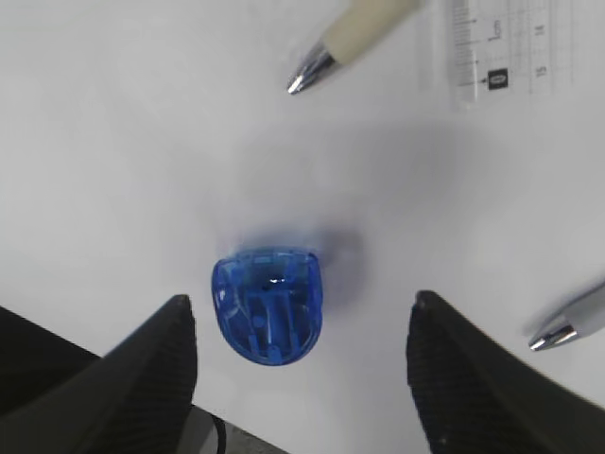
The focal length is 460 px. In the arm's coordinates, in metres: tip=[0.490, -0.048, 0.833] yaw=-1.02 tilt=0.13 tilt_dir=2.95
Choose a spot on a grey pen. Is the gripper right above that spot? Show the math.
Grey pen: at (580, 319)
Going straight down, the gripper lands at: (309, 215)
Error right in the picture: about 0.095 m
Error up in the picture: about -0.031 m
Picture right, in the arm's axes = (cos(yaw), sin(yaw)) = (cos(-1.02), sin(-1.02)) = (0.523, -0.852)
Picture up, in the arm's axes = (-sin(yaw), cos(yaw)) = (0.852, 0.523)
Move = error right * picture right + error up * picture up = 0.095 * (0.523, -0.852) + (-0.031) * (0.852, 0.523) = (0.023, -0.097) m
Goal = tip + move = (0.490, -0.048) + (0.023, -0.097) = (0.513, -0.145) m
Distance to move = sqrt(0.023^2 + (-0.097)^2) = 0.100 m
Lined up (within 0.02 m)? 0.100 >= 0.02, so no
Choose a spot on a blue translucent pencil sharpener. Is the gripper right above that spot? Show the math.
Blue translucent pencil sharpener: at (267, 297)
Going straight down, the gripper lands at: (309, 215)
Error right in the picture: about -0.013 m
Error up in the picture: about -0.023 m
Picture right, in the arm's axes = (cos(yaw), sin(yaw)) = (cos(-1.02), sin(-1.02)) = (0.523, -0.852)
Picture up, in the arm's axes = (-sin(yaw), cos(yaw)) = (0.852, 0.523)
Move = error right * picture right + error up * picture up = -0.013 * (0.523, -0.852) + (-0.023) * (0.852, 0.523) = (-0.026, -0.001) m
Goal = tip + move = (0.490, -0.048) + (-0.026, -0.001) = (0.464, -0.049) m
Distance to move = sqrt((-0.026)^2 + (-0.001)^2) = 0.026 m
Lined up (within 0.02 m)? 0.026 >= 0.02, so no
